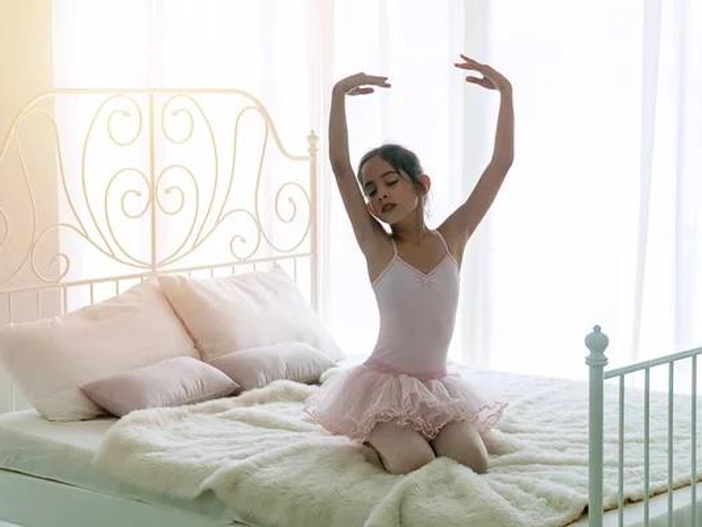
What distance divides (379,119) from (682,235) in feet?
3.85

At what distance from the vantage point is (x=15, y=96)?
3.94m

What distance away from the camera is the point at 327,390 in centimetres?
262

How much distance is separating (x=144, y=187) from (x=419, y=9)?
4.07 feet

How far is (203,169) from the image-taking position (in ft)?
14.6

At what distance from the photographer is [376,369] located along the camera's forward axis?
8.42 feet

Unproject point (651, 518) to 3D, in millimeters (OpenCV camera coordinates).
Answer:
(549, 466, 2144)

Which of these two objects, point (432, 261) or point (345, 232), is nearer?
point (432, 261)

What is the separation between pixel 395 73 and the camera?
4.09m

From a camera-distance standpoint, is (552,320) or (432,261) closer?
(432,261)

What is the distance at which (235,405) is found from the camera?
2918mm

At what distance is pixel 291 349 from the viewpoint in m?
3.22

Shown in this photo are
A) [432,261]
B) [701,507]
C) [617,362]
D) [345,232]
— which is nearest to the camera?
[701,507]

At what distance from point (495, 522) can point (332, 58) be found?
254 centimetres

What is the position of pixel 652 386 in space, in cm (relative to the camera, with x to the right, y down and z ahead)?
(92, 37, 357)

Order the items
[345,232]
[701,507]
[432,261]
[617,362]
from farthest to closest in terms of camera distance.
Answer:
[345,232] > [617,362] > [432,261] > [701,507]

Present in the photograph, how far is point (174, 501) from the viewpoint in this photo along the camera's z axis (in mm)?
2493

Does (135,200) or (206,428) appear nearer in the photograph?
(206,428)

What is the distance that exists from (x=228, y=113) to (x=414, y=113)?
78 cm

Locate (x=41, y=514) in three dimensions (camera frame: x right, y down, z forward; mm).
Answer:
(-728, 590, 2741)

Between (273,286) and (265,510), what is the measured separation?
1255 mm

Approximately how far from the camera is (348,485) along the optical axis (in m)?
2.26

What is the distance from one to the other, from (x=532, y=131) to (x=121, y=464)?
185 cm
